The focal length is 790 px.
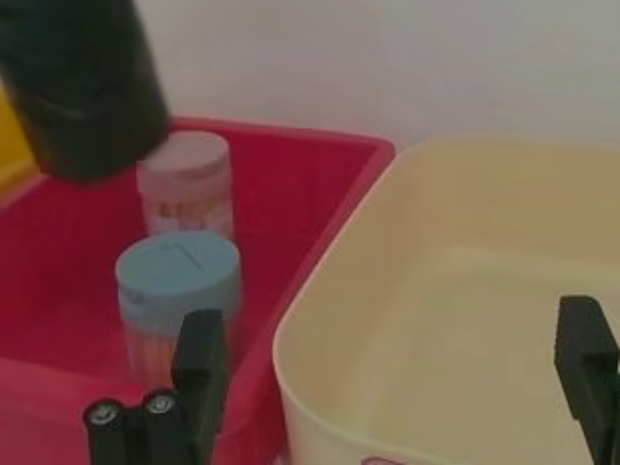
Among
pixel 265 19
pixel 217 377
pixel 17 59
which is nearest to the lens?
pixel 217 377

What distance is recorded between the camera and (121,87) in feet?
0.88

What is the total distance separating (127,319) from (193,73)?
0.28 meters

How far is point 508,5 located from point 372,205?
158 mm

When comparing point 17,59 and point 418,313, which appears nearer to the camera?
point 17,59

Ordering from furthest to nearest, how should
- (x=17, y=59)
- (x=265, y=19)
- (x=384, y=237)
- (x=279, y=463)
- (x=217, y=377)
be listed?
(x=265, y=19) > (x=384, y=237) > (x=279, y=463) > (x=17, y=59) > (x=217, y=377)

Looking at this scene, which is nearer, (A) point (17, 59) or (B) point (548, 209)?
(A) point (17, 59)

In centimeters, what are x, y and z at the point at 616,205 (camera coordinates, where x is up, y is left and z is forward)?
(1.5, -16.7, 42.2)

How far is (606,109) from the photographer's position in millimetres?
460

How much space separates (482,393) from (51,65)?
9.50 inches

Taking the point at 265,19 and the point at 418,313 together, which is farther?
the point at 265,19

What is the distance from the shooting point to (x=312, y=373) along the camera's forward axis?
330mm

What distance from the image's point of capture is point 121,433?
0.486ft

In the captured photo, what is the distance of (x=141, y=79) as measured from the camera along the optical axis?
0.902ft

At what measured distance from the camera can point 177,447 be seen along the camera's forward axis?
146mm

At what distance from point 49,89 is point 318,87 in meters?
0.28

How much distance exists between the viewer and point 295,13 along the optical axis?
500 millimetres

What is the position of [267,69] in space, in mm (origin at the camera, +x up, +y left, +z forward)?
(111, 28, 530)

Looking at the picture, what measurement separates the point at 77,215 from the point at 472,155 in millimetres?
223

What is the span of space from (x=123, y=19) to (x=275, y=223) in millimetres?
239

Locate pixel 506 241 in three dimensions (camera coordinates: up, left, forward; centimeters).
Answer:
(-0.5, -11.2, 44.7)

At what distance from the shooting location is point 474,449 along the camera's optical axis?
35.0cm

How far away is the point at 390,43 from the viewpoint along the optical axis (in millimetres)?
486
